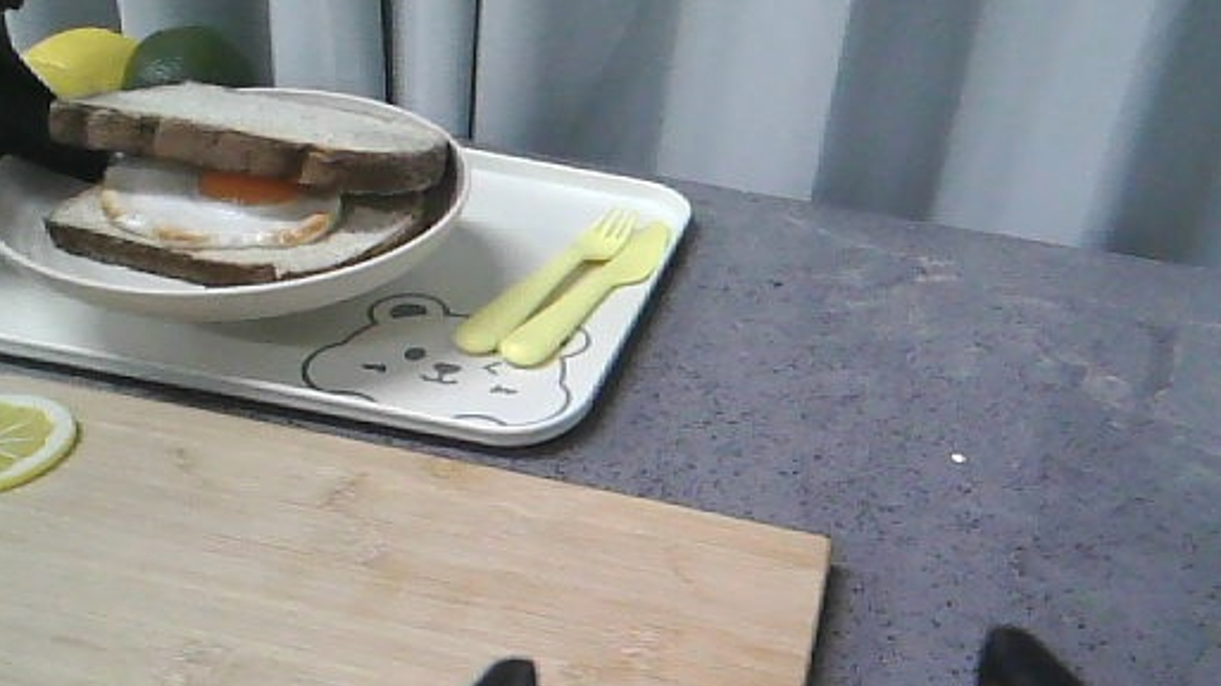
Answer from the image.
**From the camera's view, the space between the lemon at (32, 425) and the sandwich lies on which side of the sandwich, left or right?**
left

**Which way does the sandwich slide in the picture if it's pulled away from the lemon, right or left?**
right

**If this photo were printed on thin paper and viewed from the back against a light, which side would the fried egg at (179, 206) be on, left or right?**
right

**Scanning the photo bottom row first and moving up, which gets encountered later, the sandwich or the lemon?**
the sandwich

**If the fried egg at (179, 206) must leave the photo by the nearest side, which way does it travel, left or right?**
left

